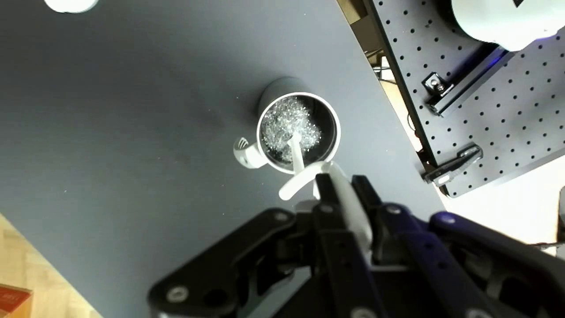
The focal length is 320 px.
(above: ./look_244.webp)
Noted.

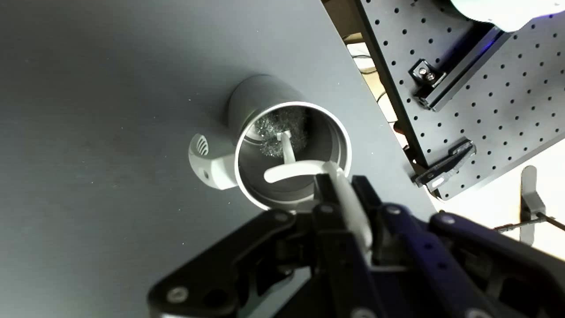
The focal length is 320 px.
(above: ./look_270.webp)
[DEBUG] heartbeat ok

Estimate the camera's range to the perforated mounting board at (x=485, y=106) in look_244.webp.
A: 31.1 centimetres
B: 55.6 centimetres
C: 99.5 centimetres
B
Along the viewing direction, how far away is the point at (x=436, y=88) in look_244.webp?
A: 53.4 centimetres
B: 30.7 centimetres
A
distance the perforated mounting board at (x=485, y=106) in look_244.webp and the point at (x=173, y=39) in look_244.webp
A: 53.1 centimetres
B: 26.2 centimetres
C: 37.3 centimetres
A
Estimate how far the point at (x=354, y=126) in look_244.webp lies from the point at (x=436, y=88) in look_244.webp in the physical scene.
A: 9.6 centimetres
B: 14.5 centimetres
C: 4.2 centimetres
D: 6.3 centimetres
B
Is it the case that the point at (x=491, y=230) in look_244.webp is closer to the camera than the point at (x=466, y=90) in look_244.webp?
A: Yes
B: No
A
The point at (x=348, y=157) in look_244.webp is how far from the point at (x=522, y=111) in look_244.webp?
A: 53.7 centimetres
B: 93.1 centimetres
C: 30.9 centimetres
C
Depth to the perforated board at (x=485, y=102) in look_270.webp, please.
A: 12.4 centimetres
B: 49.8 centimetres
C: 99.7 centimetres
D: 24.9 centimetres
B
